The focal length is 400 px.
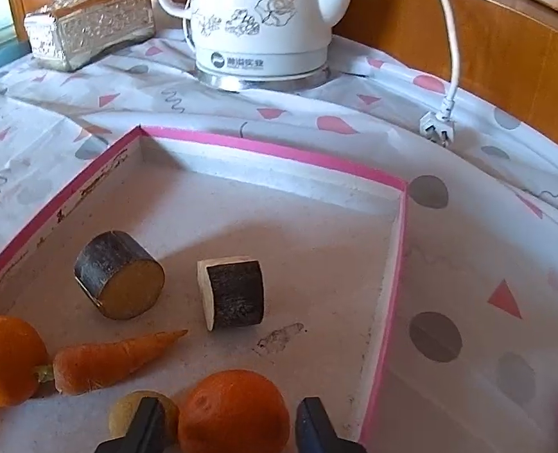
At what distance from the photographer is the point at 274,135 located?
0.958ft

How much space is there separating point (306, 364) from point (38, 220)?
16.0cm

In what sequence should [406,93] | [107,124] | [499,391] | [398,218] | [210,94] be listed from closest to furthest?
[499,391] → [398,218] → [107,124] → [210,94] → [406,93]

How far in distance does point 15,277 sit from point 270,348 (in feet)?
0.457

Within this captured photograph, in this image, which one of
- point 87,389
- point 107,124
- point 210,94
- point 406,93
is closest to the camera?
point 87,389

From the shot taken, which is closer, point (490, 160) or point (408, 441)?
point (408, 441)

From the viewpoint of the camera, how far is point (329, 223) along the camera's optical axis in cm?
23.4

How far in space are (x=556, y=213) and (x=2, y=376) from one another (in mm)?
351

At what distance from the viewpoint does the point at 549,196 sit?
0.975 ft

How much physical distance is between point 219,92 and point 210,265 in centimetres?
25.9

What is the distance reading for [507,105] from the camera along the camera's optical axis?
0.362m

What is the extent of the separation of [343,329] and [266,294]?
42 mm

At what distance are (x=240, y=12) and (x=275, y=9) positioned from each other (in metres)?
0.032

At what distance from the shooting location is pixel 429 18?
37.1 centimetres

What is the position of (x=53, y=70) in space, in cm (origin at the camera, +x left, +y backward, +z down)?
(31.1, -47.5, -24.4)

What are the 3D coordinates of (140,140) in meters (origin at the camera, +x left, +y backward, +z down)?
(0.094, -0.262, -0.064)

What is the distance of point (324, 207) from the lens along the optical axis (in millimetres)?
244

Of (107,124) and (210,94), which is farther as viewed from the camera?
(210,94)

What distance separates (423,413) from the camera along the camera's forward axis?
0.503 ft

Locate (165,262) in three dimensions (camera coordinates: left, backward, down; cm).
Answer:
(6.0, -20.3, 1.9)

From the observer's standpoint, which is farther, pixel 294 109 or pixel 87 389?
pixel 294 109

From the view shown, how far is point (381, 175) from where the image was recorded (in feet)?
0.758

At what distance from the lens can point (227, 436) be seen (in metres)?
0.107
